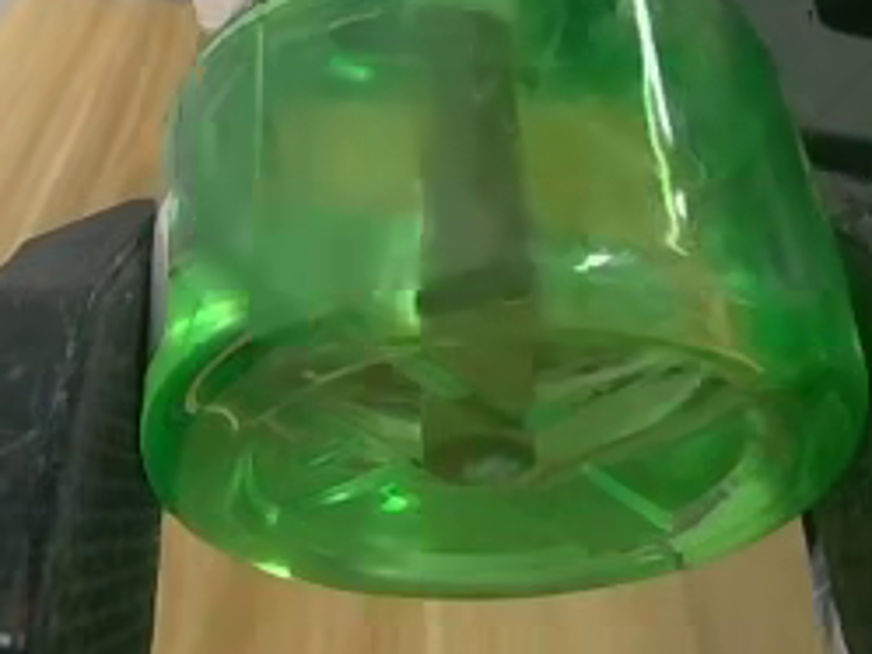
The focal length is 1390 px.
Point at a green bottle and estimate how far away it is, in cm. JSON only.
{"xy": [509, 323], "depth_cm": 6.9}
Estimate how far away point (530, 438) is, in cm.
7.8
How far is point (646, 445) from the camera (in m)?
0.079
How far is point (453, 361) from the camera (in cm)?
7.2
